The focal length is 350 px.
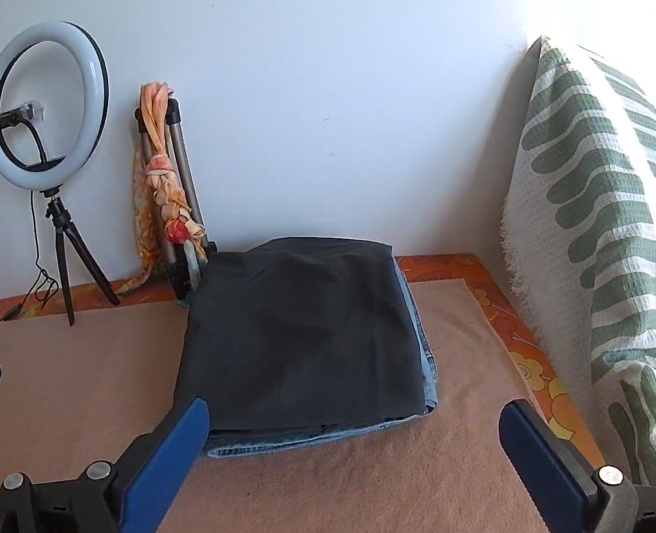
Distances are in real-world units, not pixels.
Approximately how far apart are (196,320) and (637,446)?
1.738ft

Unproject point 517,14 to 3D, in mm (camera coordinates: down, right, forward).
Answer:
(-388, 272, 376)

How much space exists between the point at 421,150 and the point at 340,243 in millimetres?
196

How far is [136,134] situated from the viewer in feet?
1.46

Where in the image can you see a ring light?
(46, 105)

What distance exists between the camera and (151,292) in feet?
1.73

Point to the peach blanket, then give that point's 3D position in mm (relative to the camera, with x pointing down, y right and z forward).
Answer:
(348, 527), at (218, 14, 240)

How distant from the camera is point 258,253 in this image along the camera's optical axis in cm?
45.4

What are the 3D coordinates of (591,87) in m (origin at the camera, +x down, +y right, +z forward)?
(-0.265, 0.363, 0.350)

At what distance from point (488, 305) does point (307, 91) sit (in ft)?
1.30

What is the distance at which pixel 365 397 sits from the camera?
289 millimetres

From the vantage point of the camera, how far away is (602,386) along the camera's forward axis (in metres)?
0.31

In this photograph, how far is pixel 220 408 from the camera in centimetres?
28.7

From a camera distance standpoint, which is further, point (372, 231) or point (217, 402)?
point (372, 231)

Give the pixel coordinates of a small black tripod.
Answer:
(62, 217)

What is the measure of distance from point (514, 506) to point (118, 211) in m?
0.66

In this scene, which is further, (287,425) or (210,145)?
(210,145)

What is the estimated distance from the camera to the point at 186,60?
1.311 ft

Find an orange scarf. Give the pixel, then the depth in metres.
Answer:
(165, 172), 0.401 metres

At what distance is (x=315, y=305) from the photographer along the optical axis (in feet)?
1.20

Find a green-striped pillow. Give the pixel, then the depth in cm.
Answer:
(634, 241), 31.0 cm

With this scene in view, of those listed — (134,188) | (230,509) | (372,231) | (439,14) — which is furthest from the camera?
(372,231)
